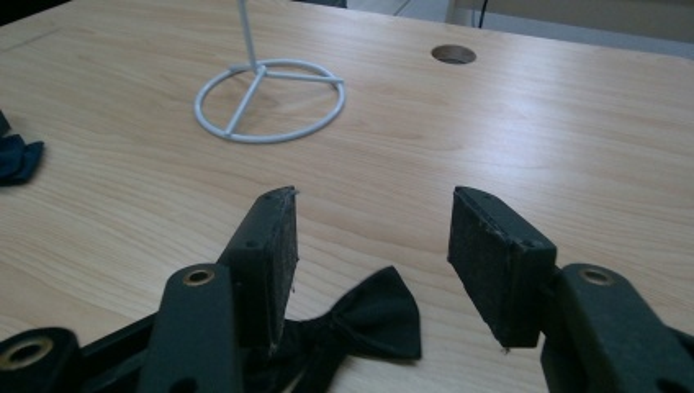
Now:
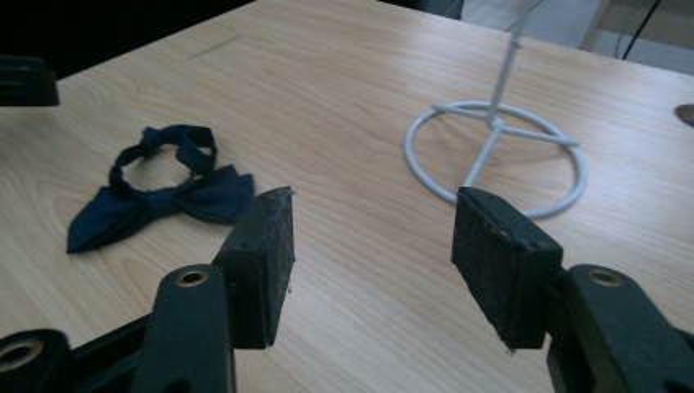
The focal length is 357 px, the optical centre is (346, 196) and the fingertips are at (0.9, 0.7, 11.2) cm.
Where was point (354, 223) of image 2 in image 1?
[135, 166]
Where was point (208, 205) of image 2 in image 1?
out of view
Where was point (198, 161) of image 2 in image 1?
out of view
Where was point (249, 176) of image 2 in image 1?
[39, 143]
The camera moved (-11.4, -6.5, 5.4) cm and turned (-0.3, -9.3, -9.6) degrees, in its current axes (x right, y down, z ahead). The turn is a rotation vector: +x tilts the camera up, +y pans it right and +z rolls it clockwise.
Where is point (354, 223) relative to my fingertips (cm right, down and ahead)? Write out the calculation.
Match in image 1: (135, 166)
Lens distortion: small
With the camera's turn undone = (135, 166) rotated by (0.3, 9.3, 9.6) degrees = (214, 139)
Parallax in x = 214 - 354 = -140 px
Pixels from centre = 214 - 346 = -132 px
Depth = (focal length * move right - pixels from centre * move ahead) / parallax = (357 * (-11.4) - (-132) * 5.4) / (-140) = (-4069.8 - (-712.8)) / (-140) = -3357 / (-140) = 24.0 cm
Right of the camera = (x - centre x) * depth / focal length = (354 - 346) * 24.0 / 357 = 0.5 cm
Down from the camera = (y - centre y) * depth / focal length = (223 - 196) * 24.0 / 357 = 1.8 cm
From the fingertips = (right, down, depth) - fingertips = (0.5, 1.8, 24.0) - (0.9, 0.7, 11.2) = (-0.4, 1.1, 12.8) cm
Between the fingers? no
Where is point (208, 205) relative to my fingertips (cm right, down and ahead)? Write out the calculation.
Match in image 1: out of view, so can't triangulate
Depth: about 23.7 cm
Right of the camera = (x - centre x) * depth / focal length = (208 - 346) * 23.7 / 357 = -9.2 cm
Down from the camera = (y - centre y) * depth / focal length = (205 - 196) * 23.7 / 357 = 0.6 cm
From the fingertips = (right, down, depth) - fingertips = (-9.2, 0.6, 23.7) - (0.9, 0.7, 11.2) = (-10.1, -0.1, 12.5) cm
Between the fingers? no
